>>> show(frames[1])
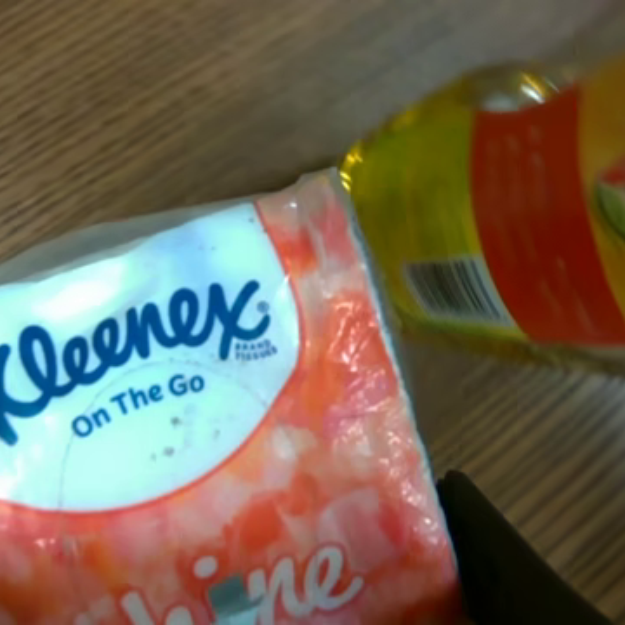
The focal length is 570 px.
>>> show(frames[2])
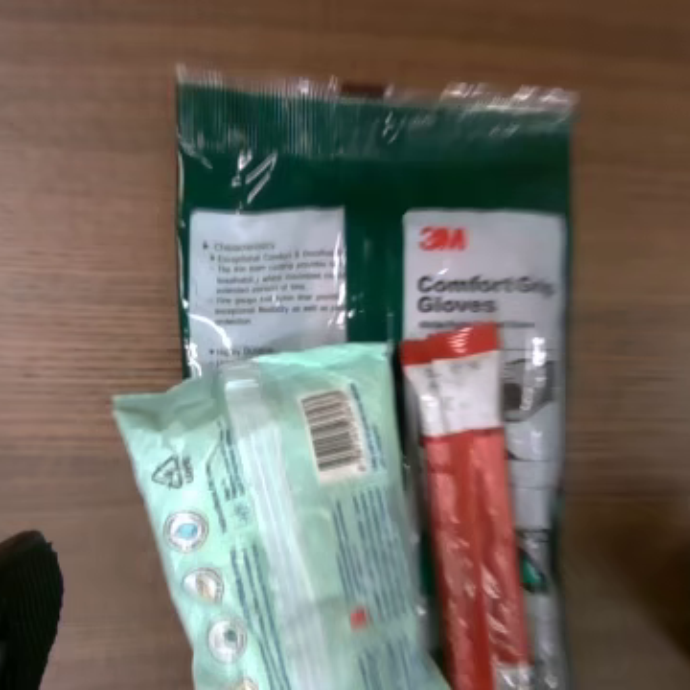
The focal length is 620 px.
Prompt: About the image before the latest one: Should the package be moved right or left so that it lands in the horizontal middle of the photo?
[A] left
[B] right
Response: [B]

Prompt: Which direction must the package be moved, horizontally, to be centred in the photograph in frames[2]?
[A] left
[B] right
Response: [A]

